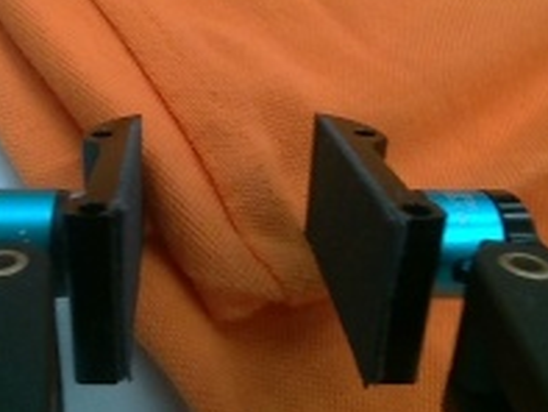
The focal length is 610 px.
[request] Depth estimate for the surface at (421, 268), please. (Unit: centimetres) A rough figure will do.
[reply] 8 cm
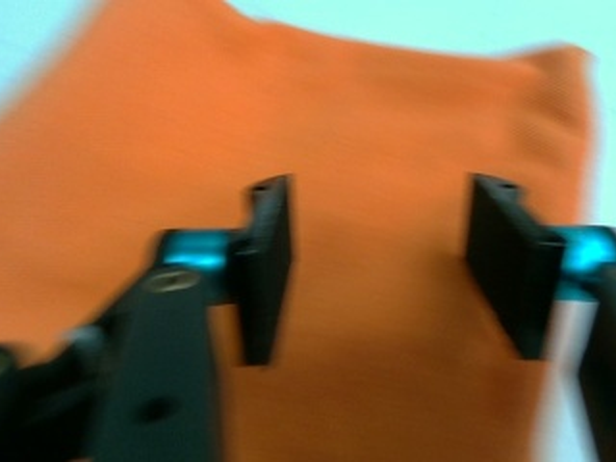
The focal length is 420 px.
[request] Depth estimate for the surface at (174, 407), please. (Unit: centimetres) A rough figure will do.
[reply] 5 cm
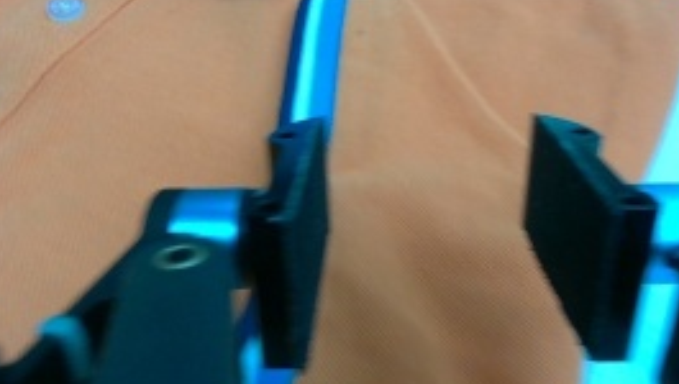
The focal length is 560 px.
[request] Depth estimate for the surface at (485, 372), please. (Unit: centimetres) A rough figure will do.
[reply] 12 cm
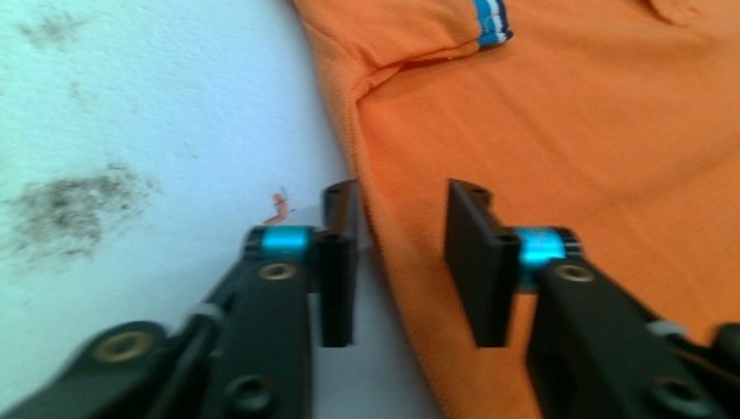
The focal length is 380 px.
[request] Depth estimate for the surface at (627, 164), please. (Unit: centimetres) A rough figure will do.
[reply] 14 cm
